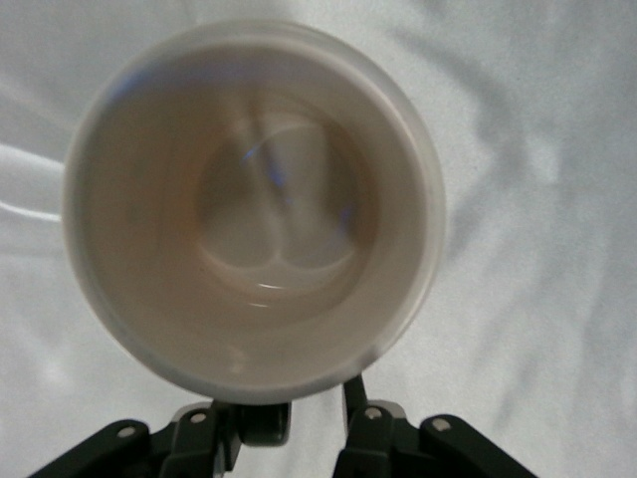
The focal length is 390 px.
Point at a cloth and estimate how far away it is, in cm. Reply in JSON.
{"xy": [519, 344], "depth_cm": 19.8}
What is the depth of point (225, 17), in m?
0.173
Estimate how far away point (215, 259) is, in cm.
17.1
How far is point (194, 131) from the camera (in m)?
0.139
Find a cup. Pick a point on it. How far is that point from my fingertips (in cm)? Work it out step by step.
Where the fingertips would meet: pixel (295, 380), depth ≈ 16.4 cm
Cup: pixel (255, 198), depth ≈ 17.2 cm
Ahead = object depth − fingertip depth = 17.2 − 16.4 = 0.8 cm
Right of the fingertips ≈ -1.8 cm
Down from the fingertips ≈ -7.8 cm
Distance = √(ahead² + right² + down²) = √(0.8² + (-1.8)² + (-7.8)²) = 8.0 cm
